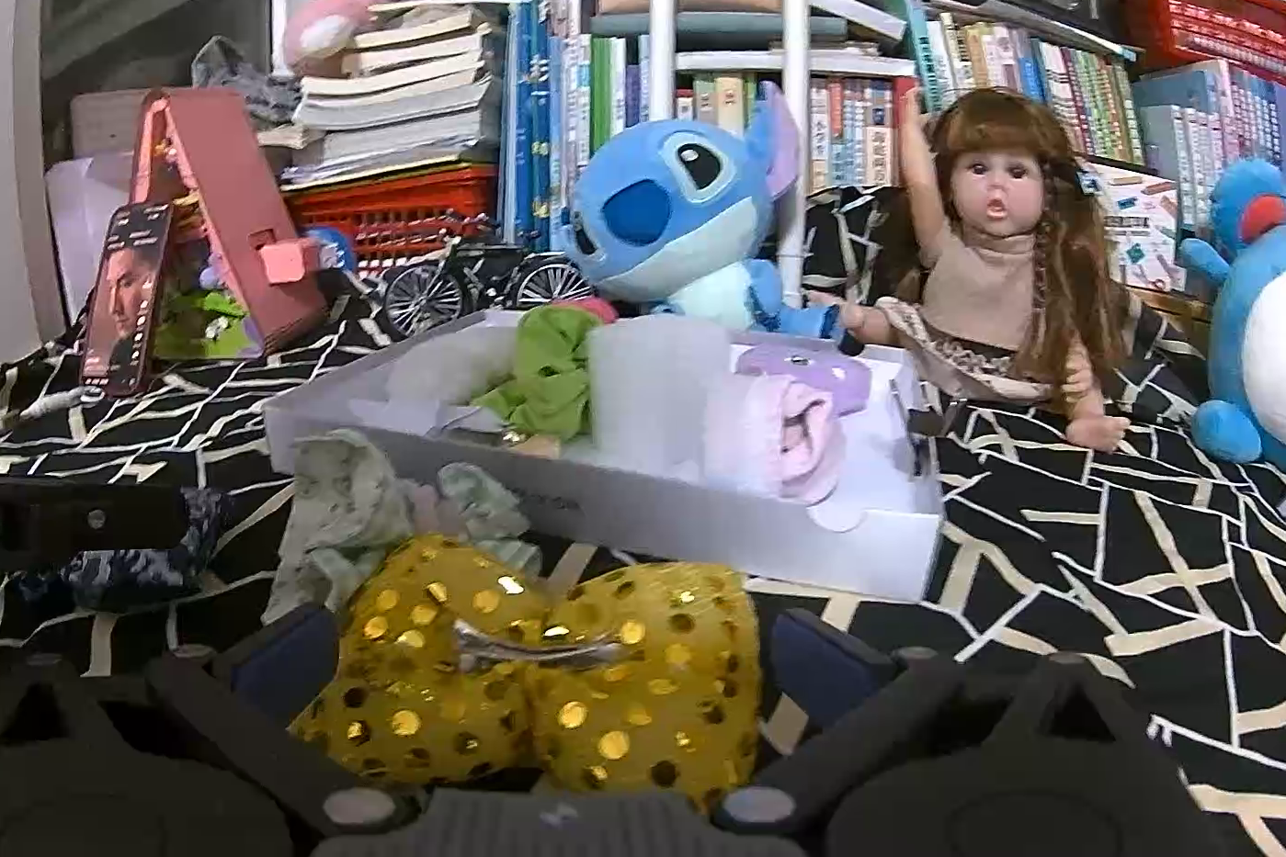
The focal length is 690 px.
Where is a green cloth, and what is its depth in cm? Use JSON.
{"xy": [551, 383], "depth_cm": 32.6}
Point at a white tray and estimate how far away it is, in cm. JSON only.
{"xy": [661, 502], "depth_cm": 24.1}
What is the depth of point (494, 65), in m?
0.532
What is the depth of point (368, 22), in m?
0.575
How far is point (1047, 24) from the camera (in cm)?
40.0
